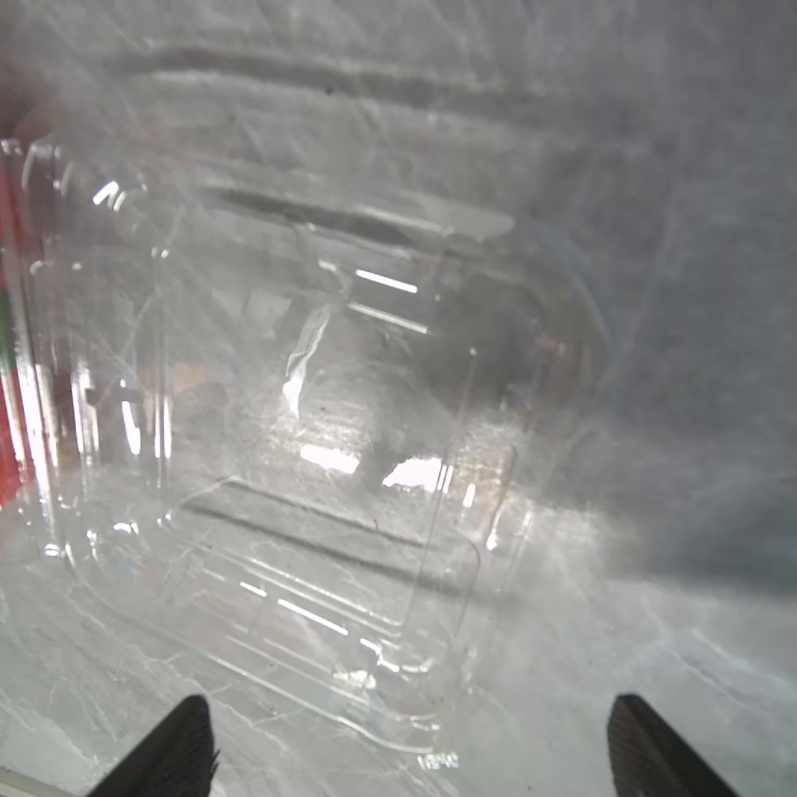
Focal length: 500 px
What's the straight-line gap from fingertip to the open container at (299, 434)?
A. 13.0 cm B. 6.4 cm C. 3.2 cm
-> B.
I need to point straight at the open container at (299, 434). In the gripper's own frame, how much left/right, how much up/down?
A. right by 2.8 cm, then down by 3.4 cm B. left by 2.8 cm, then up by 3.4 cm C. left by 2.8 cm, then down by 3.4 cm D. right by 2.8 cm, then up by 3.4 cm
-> B.
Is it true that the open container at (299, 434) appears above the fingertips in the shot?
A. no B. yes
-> B.
